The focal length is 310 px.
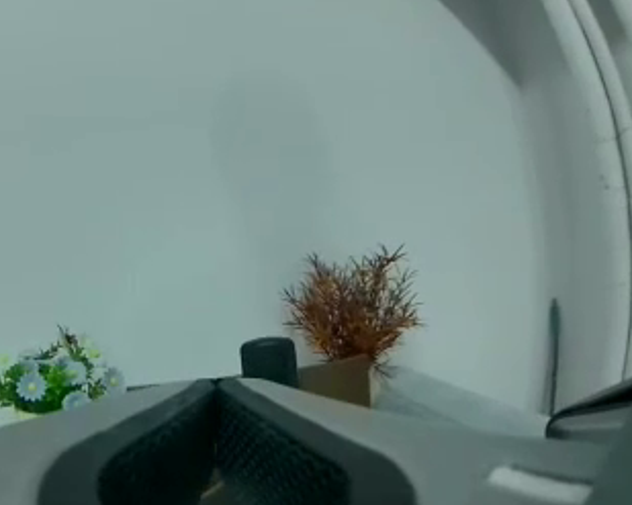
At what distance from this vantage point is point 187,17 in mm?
489

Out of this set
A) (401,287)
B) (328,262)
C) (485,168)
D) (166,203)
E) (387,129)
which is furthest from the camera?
(485,168)

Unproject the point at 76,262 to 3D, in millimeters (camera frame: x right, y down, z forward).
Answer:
(-365, 21, 383)

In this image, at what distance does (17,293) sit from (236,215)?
39.2cm

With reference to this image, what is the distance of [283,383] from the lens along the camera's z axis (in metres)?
0.262

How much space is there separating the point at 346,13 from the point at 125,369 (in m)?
0.923

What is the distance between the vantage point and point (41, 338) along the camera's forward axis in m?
0.346

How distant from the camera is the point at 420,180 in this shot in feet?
2.400

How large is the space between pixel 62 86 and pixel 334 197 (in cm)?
55.6

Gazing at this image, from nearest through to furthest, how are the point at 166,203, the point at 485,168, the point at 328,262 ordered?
the point at 166,203, the point at 328,262, the point at 485,168

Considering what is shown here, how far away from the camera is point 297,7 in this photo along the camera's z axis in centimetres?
61.2

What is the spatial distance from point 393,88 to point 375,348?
59.1cm

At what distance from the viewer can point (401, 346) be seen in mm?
685

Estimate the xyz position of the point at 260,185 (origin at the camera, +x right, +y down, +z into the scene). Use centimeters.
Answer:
(-9.6, -12.2, 54.2)

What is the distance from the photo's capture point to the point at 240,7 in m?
0.545

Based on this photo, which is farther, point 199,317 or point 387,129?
point 387,129

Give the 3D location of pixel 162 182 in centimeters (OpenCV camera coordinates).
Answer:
(-24.9, -11.7, 45.8)

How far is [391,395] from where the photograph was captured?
56.9cm

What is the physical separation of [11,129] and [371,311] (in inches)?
26.72

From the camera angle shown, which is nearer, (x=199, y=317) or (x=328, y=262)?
(x=199, y=317)

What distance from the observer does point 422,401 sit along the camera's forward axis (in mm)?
537

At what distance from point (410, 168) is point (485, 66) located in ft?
1.996

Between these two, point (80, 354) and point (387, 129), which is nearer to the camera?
point (80, 354)
